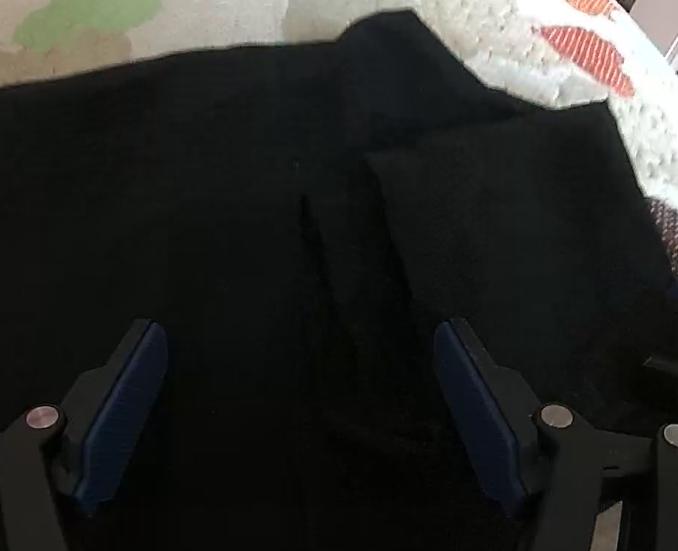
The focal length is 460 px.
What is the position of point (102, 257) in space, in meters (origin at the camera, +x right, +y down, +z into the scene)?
(-0.071, -0.004, 0.125)

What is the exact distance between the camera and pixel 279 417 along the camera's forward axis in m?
0.119

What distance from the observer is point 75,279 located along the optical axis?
0.120 meters

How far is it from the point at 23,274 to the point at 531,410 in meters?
0.139

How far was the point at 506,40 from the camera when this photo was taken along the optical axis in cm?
26.5

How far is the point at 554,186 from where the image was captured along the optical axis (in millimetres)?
171

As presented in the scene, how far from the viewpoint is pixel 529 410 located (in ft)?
0.269

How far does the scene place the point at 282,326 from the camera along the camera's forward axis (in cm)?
13.0

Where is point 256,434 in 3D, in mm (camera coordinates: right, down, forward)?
(-21, 43, 116)

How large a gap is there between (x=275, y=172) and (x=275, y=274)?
1.46 inches

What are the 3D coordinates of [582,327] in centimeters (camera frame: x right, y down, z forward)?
(8.9, 2.2, 15.0)

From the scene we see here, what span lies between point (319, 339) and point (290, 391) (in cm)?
1.7

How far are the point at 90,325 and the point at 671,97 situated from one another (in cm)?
43.1

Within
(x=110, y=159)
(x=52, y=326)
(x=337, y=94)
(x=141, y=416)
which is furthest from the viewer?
(x=337, y=94)

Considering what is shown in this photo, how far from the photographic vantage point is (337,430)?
0.392 feet

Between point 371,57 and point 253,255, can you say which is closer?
point 253,255

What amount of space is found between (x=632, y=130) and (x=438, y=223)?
0.207m

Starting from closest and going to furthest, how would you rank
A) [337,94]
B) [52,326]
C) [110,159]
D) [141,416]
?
[141,416] → [52,326] → [110,159] → [337,94]

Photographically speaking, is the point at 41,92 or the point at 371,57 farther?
the point at 371,57

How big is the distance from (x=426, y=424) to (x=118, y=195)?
118mm

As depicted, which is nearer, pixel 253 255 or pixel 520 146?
pixel 253 255

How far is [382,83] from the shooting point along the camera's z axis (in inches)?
6.76

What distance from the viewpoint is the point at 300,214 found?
14.6cm
